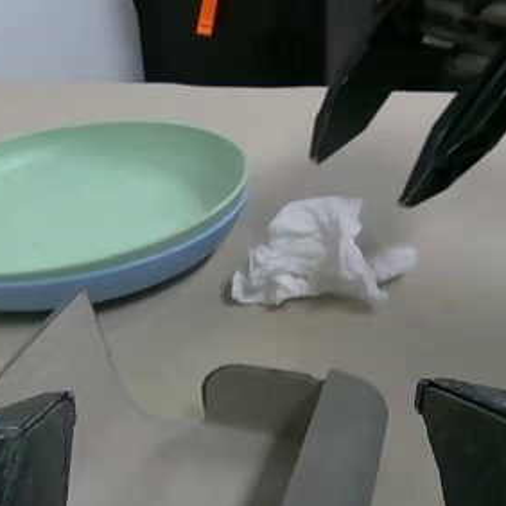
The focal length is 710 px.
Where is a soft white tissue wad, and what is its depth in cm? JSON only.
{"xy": [309, 257], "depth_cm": 28.5}
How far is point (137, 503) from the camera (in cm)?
20.1
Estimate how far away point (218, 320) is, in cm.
28.3
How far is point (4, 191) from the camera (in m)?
0.400
